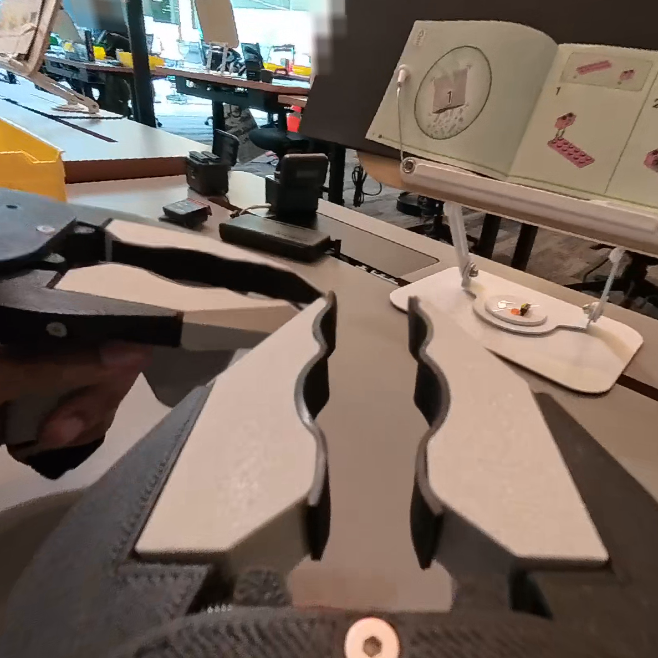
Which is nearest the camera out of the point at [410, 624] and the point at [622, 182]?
The point at [410, 624], by the look of it.

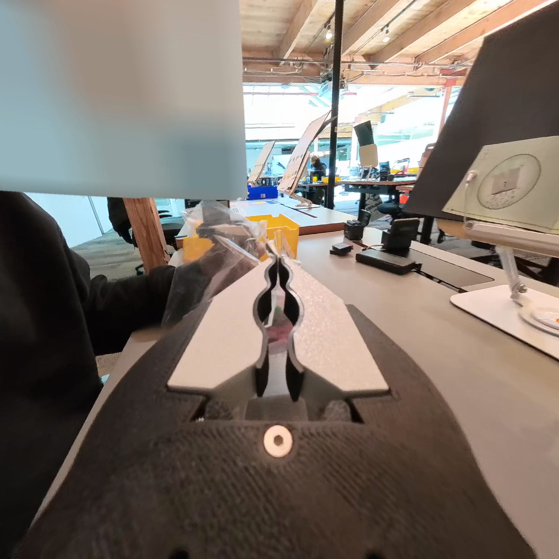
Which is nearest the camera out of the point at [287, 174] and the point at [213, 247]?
The point at [213, 247], by the look of it.

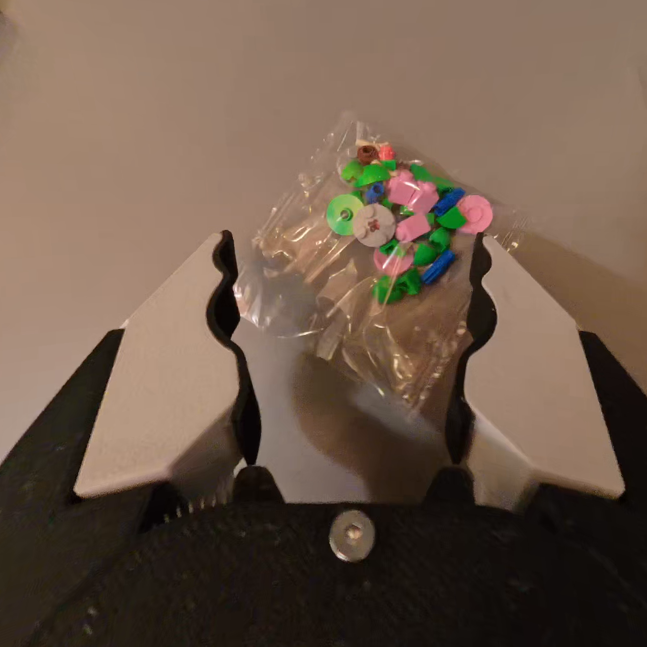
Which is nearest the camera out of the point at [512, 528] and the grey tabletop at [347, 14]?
The point at [512, 528], by the look of it.

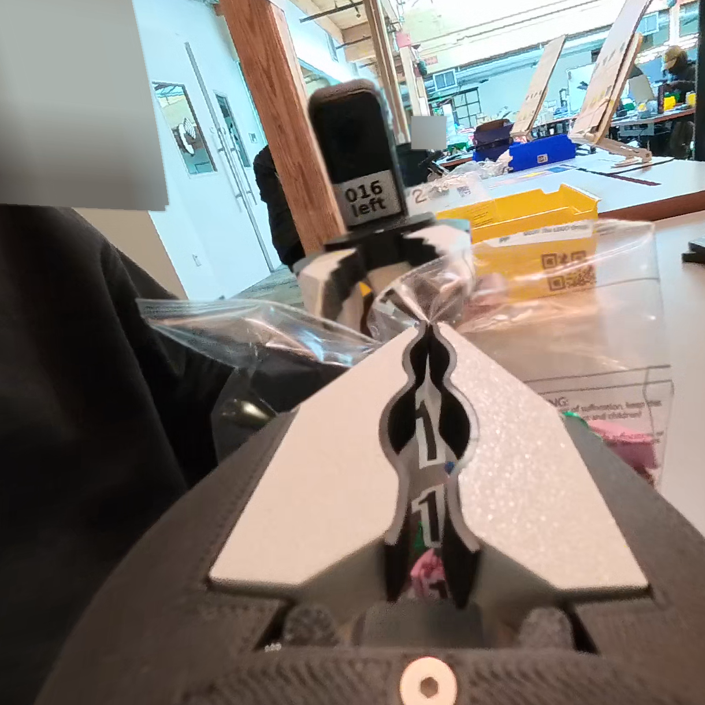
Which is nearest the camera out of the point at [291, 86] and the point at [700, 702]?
The point at [700, 702], by the look of it.

